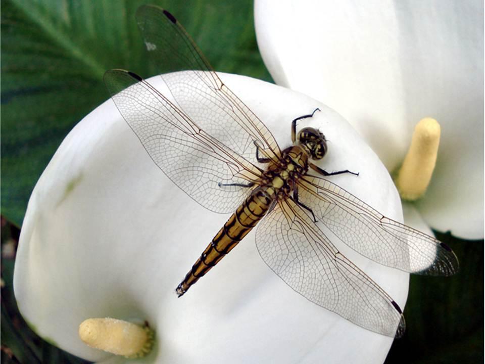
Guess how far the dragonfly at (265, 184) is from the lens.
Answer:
17.6 centimeters
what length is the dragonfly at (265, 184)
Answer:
7.8 centimeters
